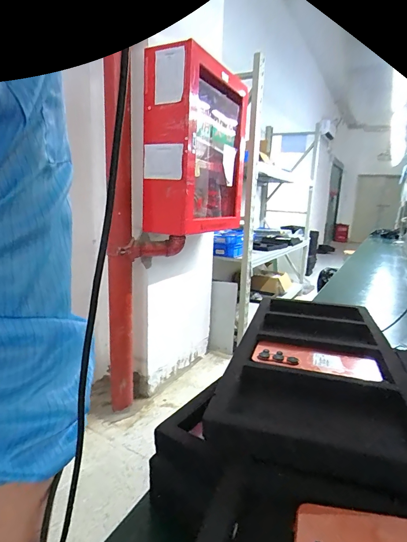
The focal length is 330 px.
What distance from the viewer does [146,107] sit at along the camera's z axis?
1.442 meters

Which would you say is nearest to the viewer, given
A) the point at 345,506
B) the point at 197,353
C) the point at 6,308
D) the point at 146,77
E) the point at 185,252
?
the point at 6,308

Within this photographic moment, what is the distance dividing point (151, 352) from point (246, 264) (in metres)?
0.876

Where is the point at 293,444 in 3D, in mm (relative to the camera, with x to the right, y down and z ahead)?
(85, 165, 318)

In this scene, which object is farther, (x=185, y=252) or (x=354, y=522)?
(x=185, y=252)

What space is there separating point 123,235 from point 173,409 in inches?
36.59

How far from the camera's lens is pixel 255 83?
6.687 ft

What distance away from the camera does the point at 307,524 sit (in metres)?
0.266

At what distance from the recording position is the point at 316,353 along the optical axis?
49.7 cm

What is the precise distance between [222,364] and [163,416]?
75.2 cm

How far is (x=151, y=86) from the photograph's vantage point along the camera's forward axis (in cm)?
140.2

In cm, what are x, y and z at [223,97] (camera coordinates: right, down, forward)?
(9.7, -82.4, 158.7)

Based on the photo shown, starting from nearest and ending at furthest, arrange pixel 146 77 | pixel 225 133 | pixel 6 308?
pixel 6 308
pixel 146 77
pixel 225 133

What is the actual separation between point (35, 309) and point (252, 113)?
2.108 meters

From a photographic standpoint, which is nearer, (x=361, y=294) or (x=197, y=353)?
(x=361, y=294)

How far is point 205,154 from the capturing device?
1783 millimetres

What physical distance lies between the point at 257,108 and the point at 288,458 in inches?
85.34

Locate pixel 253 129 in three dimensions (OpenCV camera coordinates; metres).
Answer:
(0.318, -0.892, 2.107)

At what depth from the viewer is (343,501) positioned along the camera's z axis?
0.280 meters

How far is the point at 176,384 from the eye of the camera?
1.942 meters

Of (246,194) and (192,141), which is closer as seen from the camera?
(192,141)

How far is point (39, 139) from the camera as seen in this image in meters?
0.243

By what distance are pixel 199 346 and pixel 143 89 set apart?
1576 millimetres
